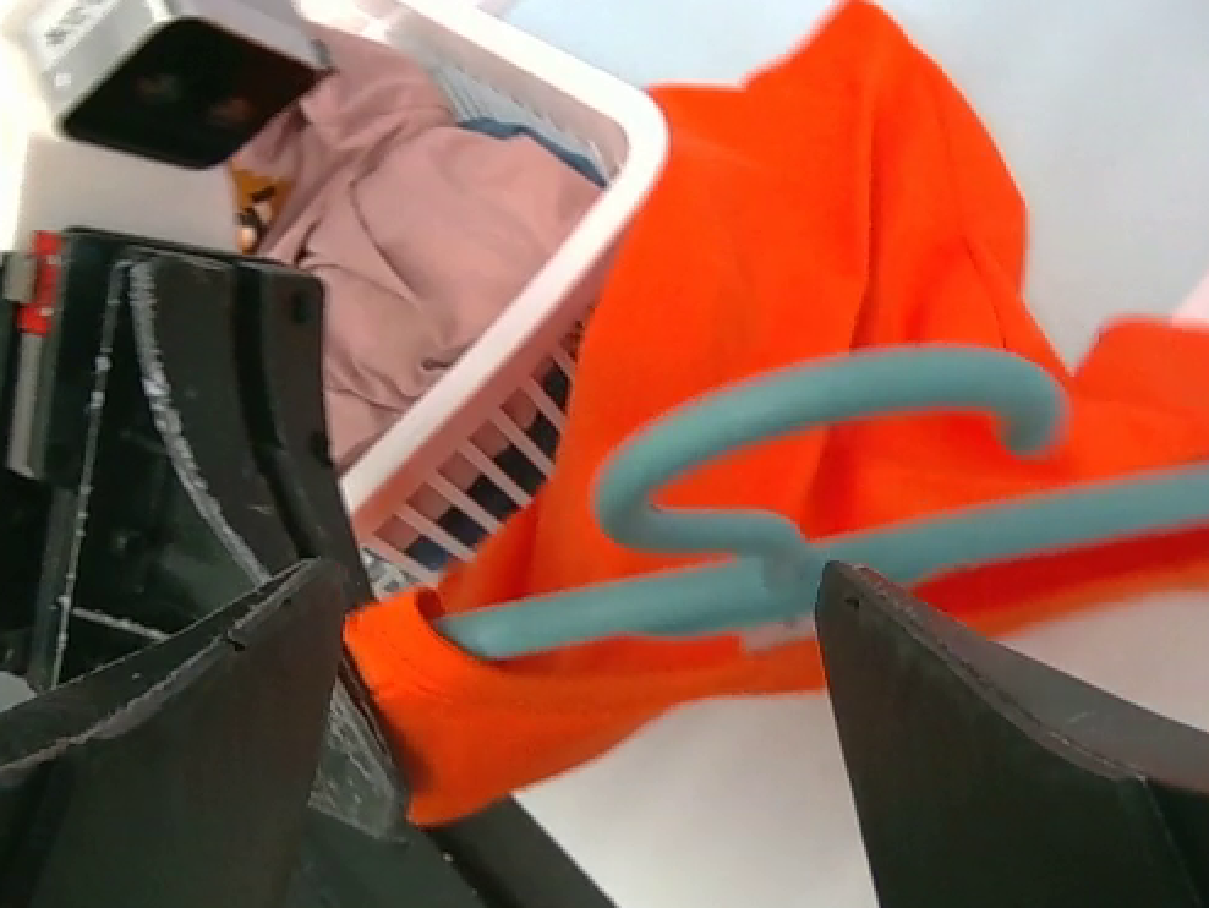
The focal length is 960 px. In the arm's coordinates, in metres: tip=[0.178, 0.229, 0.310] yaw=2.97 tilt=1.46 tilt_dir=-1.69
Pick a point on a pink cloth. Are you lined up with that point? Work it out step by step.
Pink cloth: pixel (419, 219)
Spot straight below the gripper: (709, 703)
Gap right in the picture: about -0.155 m
Gap up in the picture: about 0.289 m
Picture right, in the arm's axes = (cos(yaw), sin(yaw)) = (cos(2.97), sin(2.97)) = (-0.985, 0.171)
Picture up, in the arm's axes = (-sin(yaw), cos(yaw)) = (-0.171, -0.985)
Move = gap right * picture right + gap up * picture up = -0.155 * (-0.985, 0.171) + 0.289 * (-0.171, -0.985) = (0.103, -0.311) m
Goal = tip + move = (0.178, 0.229) + (0.103, -0.311) = (0.281, -0.082) m
Distance to move = sqrt(0.103^2 + (-0.311)^2) = 0.328 m
Lined up (within 0.02 m)? 0.328 >= 0.02, so no
